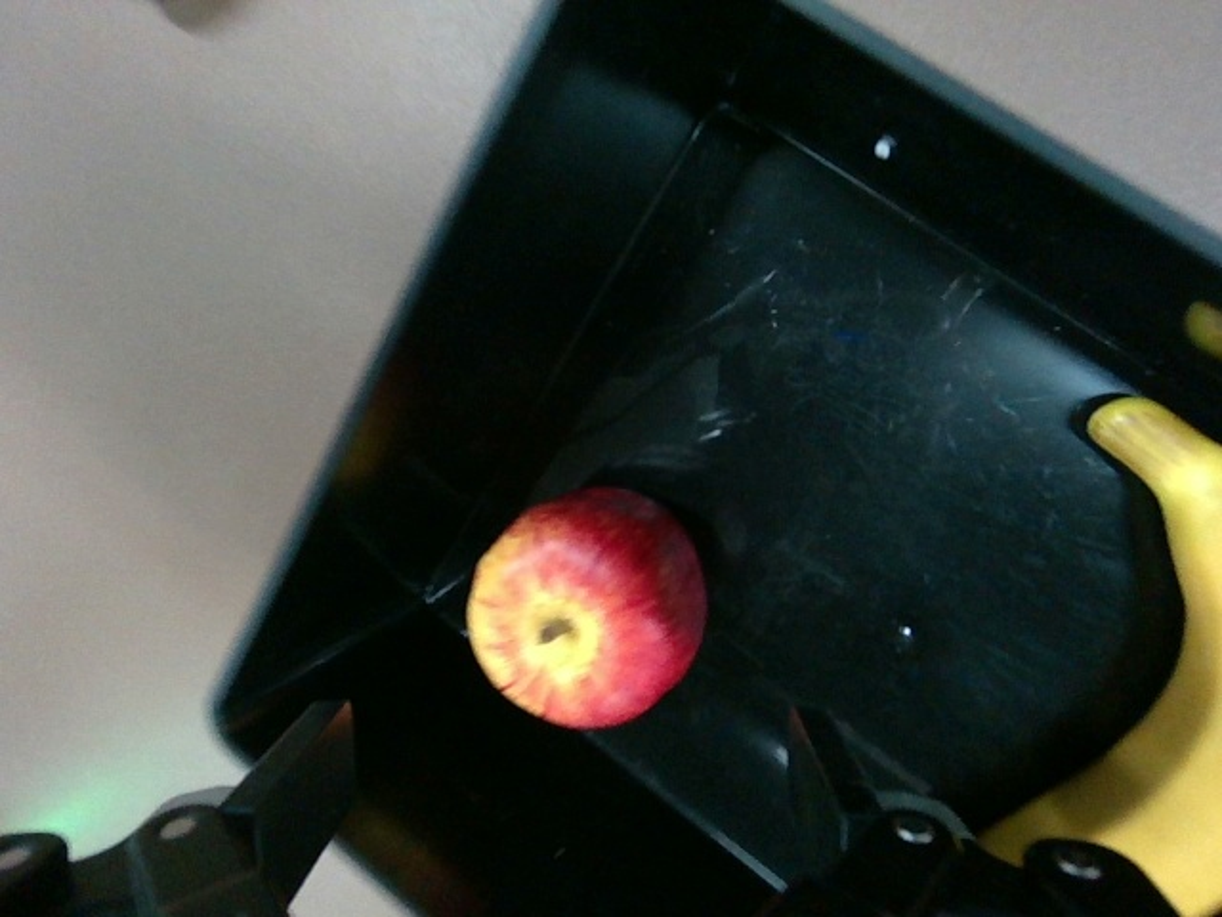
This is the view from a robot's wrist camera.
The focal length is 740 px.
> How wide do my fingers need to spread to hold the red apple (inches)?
Probably around 3.0 inches.
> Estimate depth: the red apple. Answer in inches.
Around 8.2 inches.
